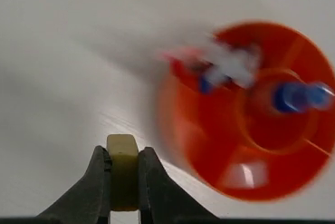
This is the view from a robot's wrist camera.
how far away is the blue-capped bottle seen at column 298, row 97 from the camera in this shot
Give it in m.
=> roughly 0.236 m
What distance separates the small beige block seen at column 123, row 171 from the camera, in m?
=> roughly 0.126 m
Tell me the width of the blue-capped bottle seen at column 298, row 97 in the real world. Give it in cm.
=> roughly 1.9 cm
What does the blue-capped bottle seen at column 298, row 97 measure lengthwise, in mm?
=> roughly 41 mm
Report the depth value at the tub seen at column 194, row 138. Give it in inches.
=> roughly 13.8 in
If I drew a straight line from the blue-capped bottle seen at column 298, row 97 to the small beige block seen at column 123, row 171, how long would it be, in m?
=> roughly 0.162 m
